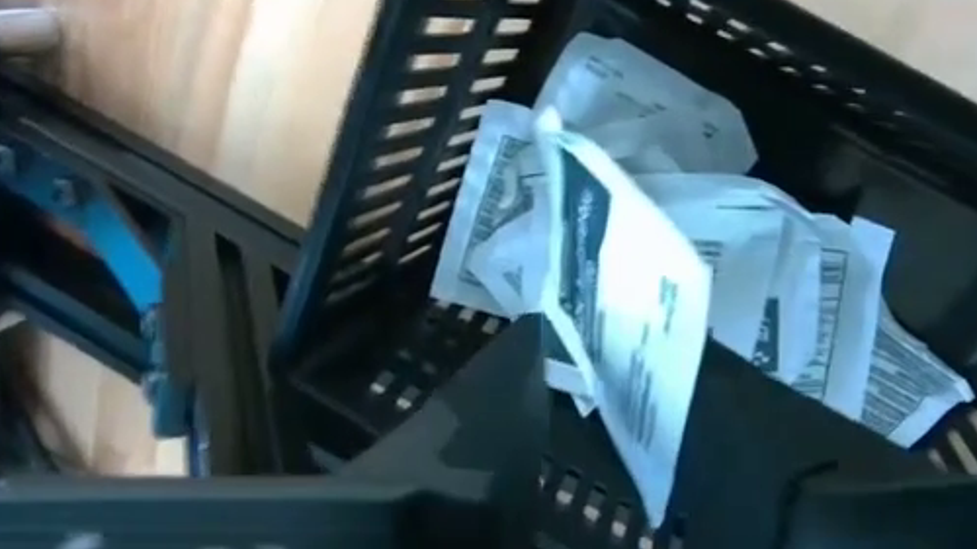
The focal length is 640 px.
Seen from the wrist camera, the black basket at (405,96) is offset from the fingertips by 35 mm to the left.
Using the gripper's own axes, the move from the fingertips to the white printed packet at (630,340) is 2 mm to the right, 9 mm up and 13 mm back.
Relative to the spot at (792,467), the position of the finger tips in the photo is higher.
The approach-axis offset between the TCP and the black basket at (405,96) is 16 mm.
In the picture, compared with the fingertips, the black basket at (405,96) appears higher.
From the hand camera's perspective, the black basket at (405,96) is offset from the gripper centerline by 41 mm up.
